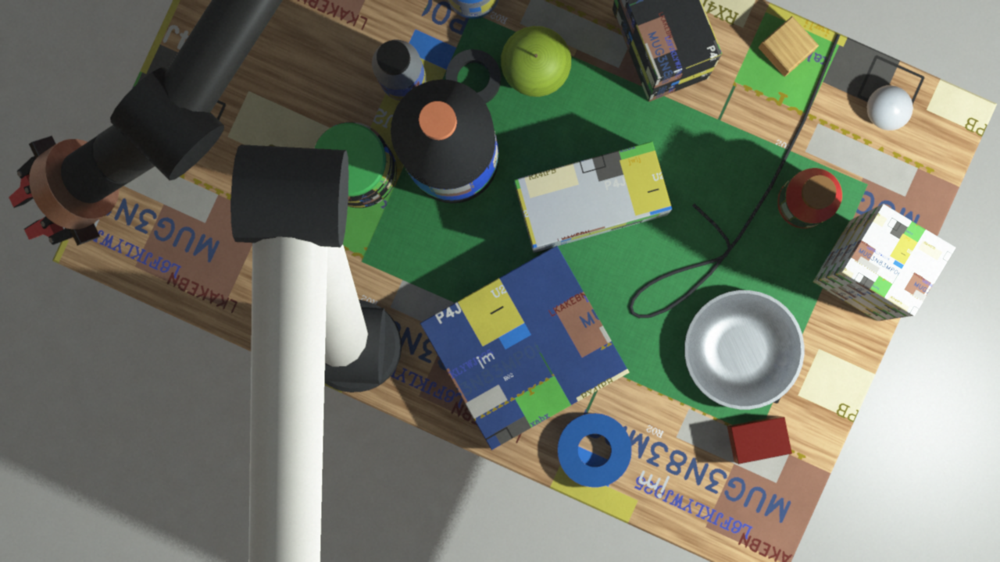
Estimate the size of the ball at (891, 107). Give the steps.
True size ≈ 4.1 cm
Opposite edges: (867, 107), (912, 107)
Size in the image = 912 − 867 = 45 px
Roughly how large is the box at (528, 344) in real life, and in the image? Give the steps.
True size ≈ 14.7 cm
Opposite edges: (455, 386), (592, 309)
Size in the image = √((592 − 455)² + (386 − 309)²) = 157 px
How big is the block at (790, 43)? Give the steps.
True size ≈ 4.3 cm
Opposite edges: (771, 61), (805, 31)
Size in the image = √((805 − 771)² + (61 − 31)²) = 45 px
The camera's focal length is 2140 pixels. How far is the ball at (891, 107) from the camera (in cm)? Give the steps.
Depth = focal length × true size ÷ size in the image = 2140 × 4.1 ÷ 45 = 195.0 cm
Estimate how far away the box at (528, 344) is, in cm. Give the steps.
Depth = focal length × true size ÷ size in the image = 2140 × 14.7 ÷ 157 = 200.4 cm
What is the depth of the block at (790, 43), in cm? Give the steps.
Depth = focal length × true size ÷ size in the image = 2140 × 4.3 ÷ 45 = 204.5 cm
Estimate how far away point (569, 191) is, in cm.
198.2
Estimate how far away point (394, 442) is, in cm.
267.4
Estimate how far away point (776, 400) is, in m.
2.019
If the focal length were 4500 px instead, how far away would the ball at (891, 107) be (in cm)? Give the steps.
Depth = focal length × true size ÷ size in the image = 4500 × 4.1 ÷ 45 = 410.0 cm
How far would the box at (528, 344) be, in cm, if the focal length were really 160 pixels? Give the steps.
Depth = focal length × true size ÷ size in the image = 160 × 14.7 ÷ 157 = 15.0 cm
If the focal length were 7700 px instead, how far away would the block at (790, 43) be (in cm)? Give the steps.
Depth = focal length × true size ÷ size in the image = 7700 × 4.3 ÷ 45 = 735.8 cm
